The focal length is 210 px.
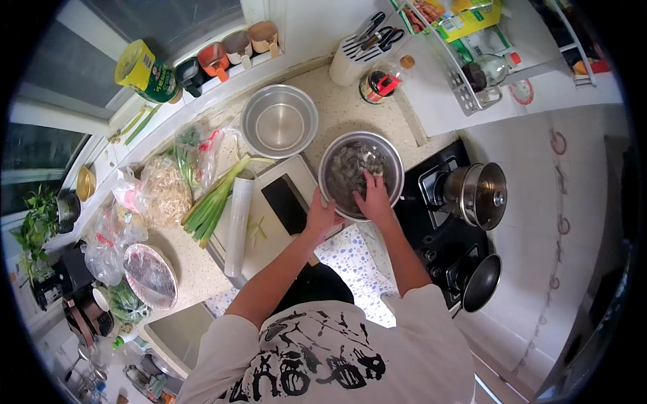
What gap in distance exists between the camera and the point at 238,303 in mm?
361

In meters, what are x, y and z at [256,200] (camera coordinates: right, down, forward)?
(-0.183, 0.010, 0.609)

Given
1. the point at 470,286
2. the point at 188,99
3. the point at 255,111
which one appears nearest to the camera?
the point at 188,99

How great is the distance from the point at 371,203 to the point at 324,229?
0.149m

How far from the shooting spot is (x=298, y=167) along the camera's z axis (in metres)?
0.624

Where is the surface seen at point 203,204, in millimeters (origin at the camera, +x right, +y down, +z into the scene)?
(-345, 20, 564)

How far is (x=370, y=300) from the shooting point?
157.0cm

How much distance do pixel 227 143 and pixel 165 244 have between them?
16.94 inches

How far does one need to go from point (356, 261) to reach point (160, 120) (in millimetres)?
1502

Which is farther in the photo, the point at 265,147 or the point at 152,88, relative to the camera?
the point at 265,147

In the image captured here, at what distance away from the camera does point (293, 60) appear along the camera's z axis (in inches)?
20.99

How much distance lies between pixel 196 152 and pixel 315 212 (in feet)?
1.251

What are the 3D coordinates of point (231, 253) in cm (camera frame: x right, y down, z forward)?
(-26.0, 16.9, 57.9)

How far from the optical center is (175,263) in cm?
60.0

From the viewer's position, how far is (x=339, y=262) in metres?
1.511

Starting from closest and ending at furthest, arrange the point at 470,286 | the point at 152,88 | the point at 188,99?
the point at 152,88 < the point at 188,99 < the point at 470,286

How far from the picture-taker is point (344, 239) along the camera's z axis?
1519 mm

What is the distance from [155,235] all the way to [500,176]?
1.301 m

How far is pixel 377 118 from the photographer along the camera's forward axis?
2.163 feet

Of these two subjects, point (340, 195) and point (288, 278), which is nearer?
point (288, 278)

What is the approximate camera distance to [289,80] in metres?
0.609

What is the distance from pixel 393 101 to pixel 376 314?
1685mm
